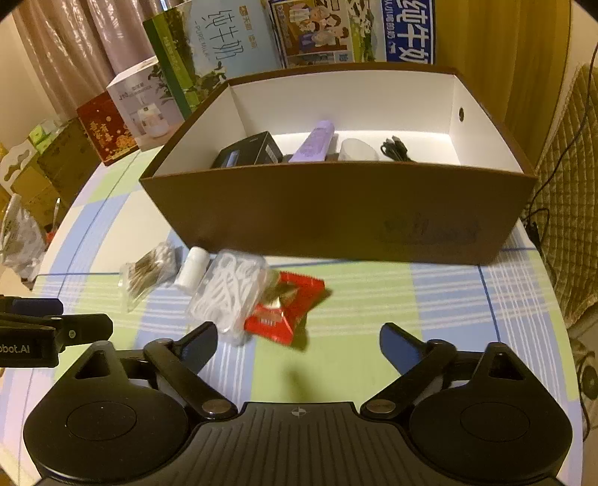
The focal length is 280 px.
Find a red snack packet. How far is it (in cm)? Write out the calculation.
Location: (287, 299)
Opposite edges: (265, 337), (302, 275)
Apparent span = √((302 - 265)² + (337 - 275)²) = 72 px
Actual span ≈ 6.5 cm
Depth = focal length · actual span / apparent span = 280 · 6.5 / 72 = 25.3 cm
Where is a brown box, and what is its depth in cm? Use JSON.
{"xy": [451, 206], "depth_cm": 18.8}
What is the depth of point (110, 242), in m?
0.371
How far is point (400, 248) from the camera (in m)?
0.244
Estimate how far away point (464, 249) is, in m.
0.227
